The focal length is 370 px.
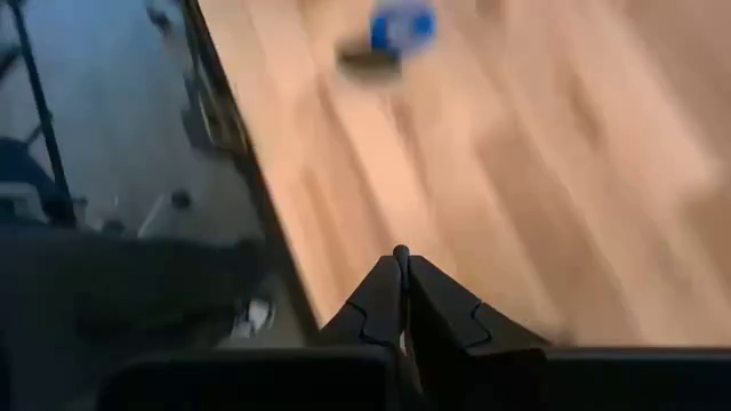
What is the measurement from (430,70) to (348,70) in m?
0.075

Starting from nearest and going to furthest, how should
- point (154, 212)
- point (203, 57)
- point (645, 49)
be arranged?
point (645, 49) → point (203, 57) → point (154, 212)

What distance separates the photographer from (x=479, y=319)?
0.222 ft

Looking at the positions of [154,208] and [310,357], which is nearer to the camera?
[310,357]

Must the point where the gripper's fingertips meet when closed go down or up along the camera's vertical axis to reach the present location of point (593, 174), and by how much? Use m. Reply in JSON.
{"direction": "up", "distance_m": 0.042}

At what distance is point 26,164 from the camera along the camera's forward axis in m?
1.748

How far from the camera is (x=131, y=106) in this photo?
162.3 cm

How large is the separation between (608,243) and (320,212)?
0.750 feet

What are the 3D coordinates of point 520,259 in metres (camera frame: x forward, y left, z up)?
(0.277, -0.111, -0.040)

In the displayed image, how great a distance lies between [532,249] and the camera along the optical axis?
10.81 inches

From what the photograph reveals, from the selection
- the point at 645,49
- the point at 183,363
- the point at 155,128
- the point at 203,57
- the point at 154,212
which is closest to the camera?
the point at 183,363

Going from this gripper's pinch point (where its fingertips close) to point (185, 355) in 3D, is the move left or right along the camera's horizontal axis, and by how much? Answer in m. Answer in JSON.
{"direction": "left", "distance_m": 0.028}

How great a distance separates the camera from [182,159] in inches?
58.97

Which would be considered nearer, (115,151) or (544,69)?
(544,69)

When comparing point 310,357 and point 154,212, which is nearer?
point 310,357

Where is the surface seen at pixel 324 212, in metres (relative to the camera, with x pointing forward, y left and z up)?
(0.336, 0.043, -0.006)

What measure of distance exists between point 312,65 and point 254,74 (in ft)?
0.221

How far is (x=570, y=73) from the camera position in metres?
0.274

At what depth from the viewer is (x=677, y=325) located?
0.791ft

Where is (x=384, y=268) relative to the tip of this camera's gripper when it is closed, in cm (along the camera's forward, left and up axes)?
(-1.4, 0.7, 0.2)

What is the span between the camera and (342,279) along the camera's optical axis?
1.071ft

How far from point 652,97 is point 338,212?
0.252 meters

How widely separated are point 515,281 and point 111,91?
200.1 centimetres

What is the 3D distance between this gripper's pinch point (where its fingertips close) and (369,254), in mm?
212

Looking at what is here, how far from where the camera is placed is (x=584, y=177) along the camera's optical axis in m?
0.266

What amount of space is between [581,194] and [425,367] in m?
0.235

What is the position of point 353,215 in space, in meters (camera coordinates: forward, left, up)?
(0.327, 0.017, -0.008)
